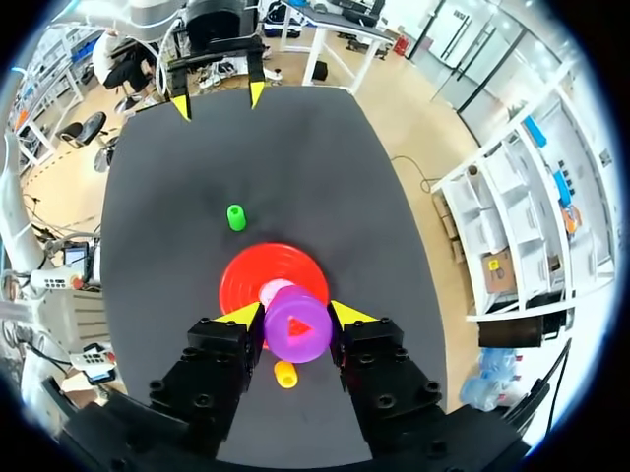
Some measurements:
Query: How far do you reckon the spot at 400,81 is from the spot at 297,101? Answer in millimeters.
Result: about 2625 millimeters
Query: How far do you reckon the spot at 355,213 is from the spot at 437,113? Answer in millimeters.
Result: about 2661 millimeters
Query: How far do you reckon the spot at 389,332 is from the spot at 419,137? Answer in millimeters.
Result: about 2115 millimeters
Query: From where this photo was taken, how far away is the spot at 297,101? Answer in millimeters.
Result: about 475 millimeters
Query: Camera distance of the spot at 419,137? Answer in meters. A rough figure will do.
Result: about 1.63 meters
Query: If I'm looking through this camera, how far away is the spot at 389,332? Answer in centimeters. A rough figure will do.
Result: about 8 centimeters
